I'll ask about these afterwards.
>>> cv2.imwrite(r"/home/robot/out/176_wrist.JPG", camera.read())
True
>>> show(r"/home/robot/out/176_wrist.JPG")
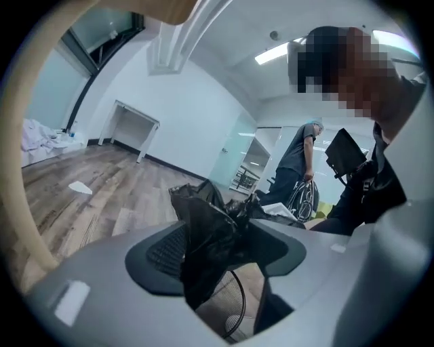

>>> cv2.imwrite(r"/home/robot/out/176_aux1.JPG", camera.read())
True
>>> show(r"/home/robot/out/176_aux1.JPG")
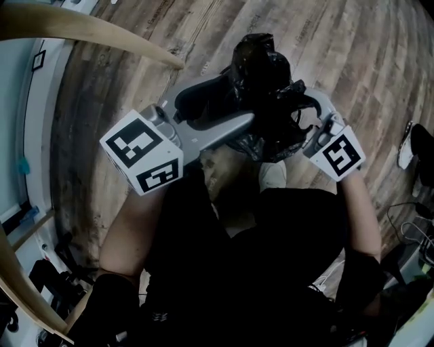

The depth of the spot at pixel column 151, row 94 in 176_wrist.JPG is 1.59 metres.
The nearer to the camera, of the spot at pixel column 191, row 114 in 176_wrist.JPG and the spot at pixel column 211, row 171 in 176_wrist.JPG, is the spot at pixel column 191, row 114 in 176_wrist.JPG.
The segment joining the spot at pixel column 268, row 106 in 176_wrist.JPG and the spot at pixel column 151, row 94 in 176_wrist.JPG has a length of 3.48 metres.
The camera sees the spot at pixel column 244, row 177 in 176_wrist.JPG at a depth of 3.74 metres.
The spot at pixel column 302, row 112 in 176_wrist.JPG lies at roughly 2.05 metres from the camera.
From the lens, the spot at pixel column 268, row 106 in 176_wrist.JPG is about 2.96 metres away.
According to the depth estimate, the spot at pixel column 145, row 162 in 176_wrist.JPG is 1.63 metres from the camera.
